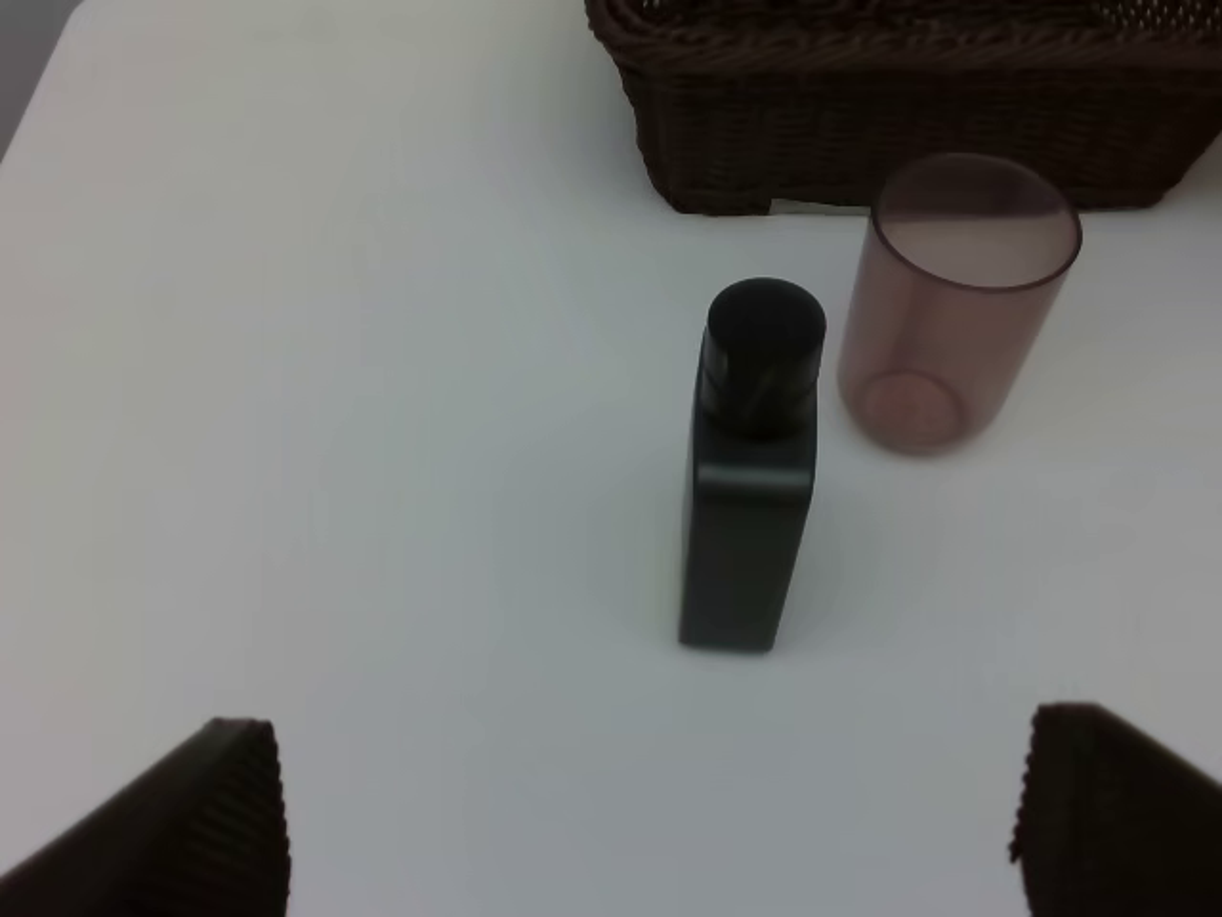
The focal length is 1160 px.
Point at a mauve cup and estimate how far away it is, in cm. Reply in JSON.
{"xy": [953, 306], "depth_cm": 36.5}
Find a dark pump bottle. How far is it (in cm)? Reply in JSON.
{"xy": [747, 478], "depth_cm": 31.3}
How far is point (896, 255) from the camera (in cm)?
36.8
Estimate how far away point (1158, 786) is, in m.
0.099
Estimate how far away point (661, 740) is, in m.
0.366
